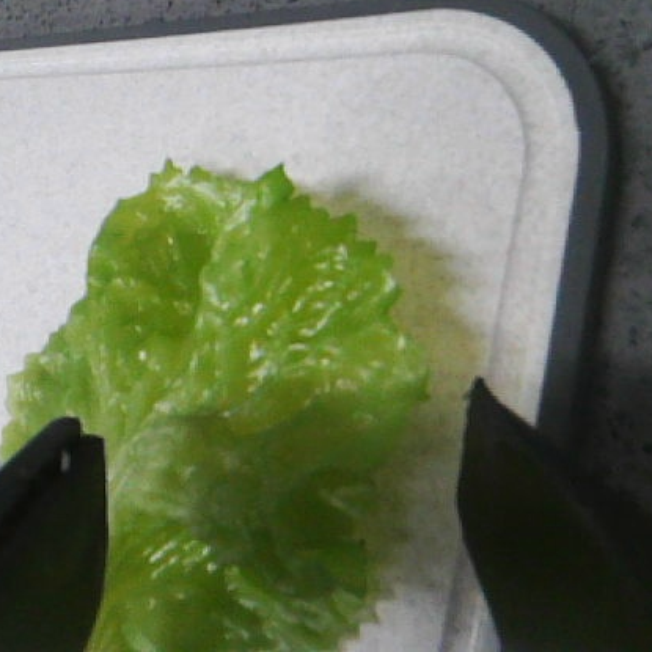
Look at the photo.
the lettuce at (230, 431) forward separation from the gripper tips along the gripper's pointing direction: 1.1 in
